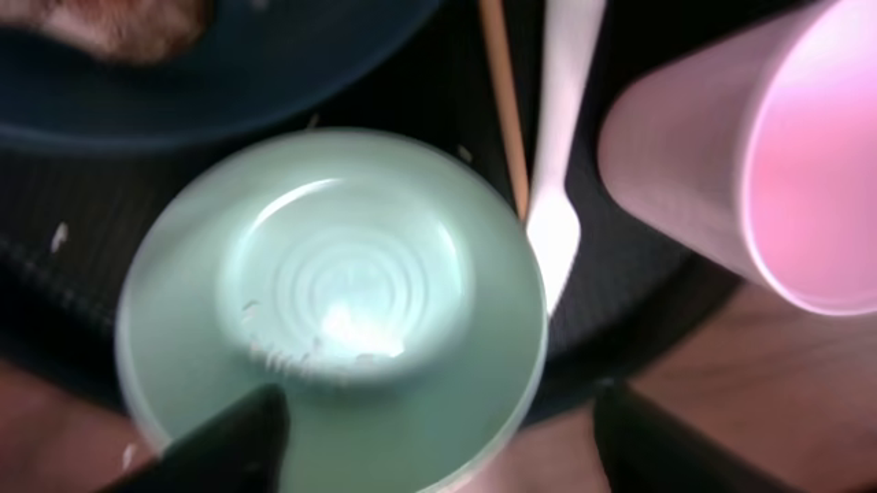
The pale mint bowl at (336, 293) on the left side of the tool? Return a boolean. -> true
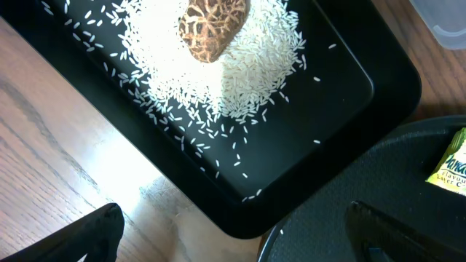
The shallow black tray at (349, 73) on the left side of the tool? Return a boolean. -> false
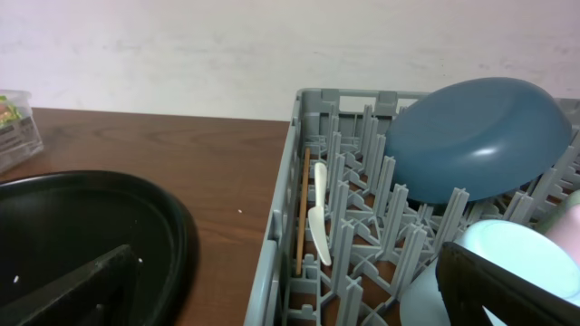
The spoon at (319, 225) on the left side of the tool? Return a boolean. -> false
